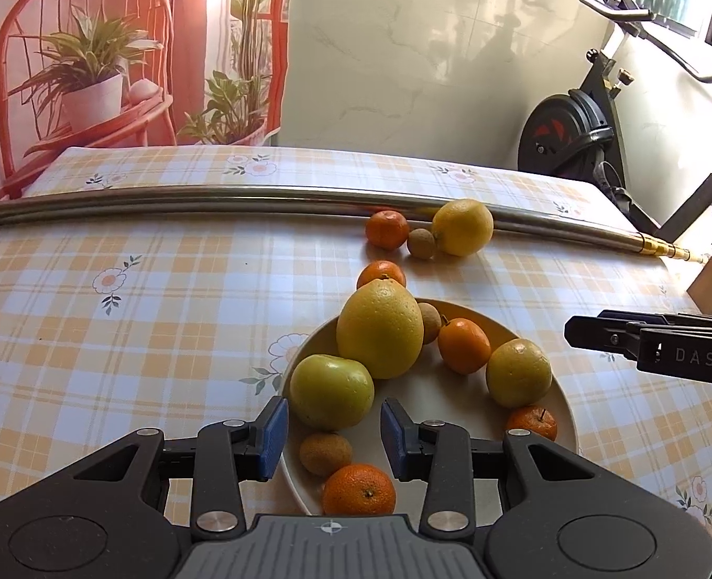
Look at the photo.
Question: Camera-to-surface at 518,355 range, in inches? Roughly is fine.
Answer: Around 9 inches

Question: State how much farther from the camera the surface at 194,133 is than the surface at 250,189. Use inches. Roughly is fine.
Answer: Around 20 inches

Question: Please report the distance between the lens and the surface at 553,287. Use inches. Roughly is fine.
Answer: Around 15 inches

Question: Hey, which is nearer the camera, the surface at 535,279 or the surface at 520,76?
Answer: The surface at 535,279

Question: Are the camera and the surface at 117,374 more than 6 inches apart?
Answer: Yes

